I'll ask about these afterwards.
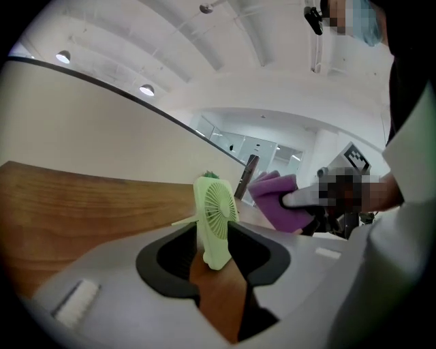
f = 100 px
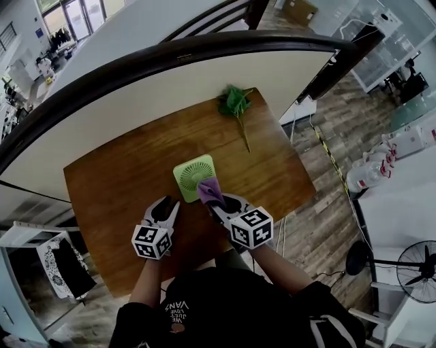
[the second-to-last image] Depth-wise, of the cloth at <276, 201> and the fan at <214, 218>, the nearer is the cloth.
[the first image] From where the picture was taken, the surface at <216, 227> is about 7 in away.
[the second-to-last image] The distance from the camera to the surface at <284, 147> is 125 in.
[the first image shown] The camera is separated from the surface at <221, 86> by 90 in.
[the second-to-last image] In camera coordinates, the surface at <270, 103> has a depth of 62 in.
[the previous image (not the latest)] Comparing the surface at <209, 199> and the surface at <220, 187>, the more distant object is the surface at <220, 187>.
